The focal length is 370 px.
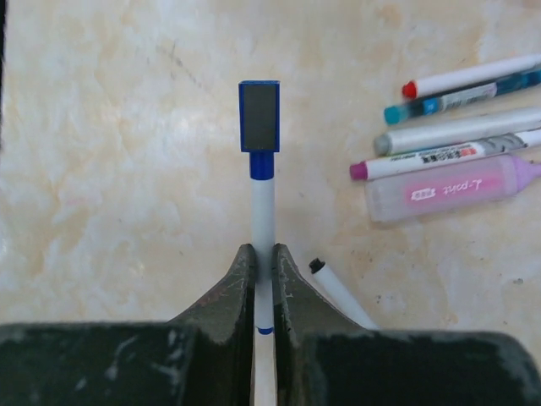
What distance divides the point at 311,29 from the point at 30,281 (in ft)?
0.700

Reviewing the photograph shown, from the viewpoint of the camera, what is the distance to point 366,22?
0.658ft

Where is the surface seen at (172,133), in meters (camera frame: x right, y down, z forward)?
(-0.054, -0.039, 0.205)

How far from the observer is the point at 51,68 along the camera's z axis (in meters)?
0.203

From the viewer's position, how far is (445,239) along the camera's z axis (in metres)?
0.207

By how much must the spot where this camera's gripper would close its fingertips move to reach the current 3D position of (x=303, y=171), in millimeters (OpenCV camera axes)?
(20, -39, 57)

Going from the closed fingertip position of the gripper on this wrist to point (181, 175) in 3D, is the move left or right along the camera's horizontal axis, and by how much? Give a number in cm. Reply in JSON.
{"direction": "left", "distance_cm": 4.8}

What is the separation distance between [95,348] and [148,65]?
7.80 inches

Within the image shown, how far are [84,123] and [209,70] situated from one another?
0.246ft

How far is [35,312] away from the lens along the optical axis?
210 millimetres

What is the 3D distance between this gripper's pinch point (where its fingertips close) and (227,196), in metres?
0.067

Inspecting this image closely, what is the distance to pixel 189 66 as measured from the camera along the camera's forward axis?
202 millimetres

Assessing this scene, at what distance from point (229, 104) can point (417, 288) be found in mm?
149

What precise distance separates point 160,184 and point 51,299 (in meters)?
0.092

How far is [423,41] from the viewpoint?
201 millimetres

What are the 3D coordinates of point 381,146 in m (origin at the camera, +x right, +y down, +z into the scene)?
(0.060, -0.030, 0.197)

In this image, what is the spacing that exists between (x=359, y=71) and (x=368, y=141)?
0.128 feet

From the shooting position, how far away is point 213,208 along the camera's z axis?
20.7 cm

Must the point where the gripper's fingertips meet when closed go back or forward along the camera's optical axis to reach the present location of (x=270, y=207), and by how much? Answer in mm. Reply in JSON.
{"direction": "back", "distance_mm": 18}

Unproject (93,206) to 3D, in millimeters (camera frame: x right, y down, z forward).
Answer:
(-100, 2, 207)

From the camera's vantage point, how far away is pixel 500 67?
0.634 feet

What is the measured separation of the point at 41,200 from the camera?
20.7 cm
